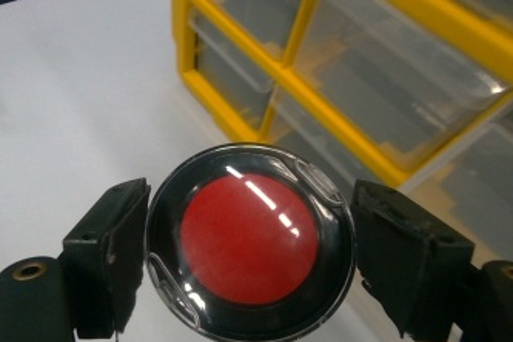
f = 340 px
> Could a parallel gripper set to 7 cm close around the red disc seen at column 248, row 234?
yes
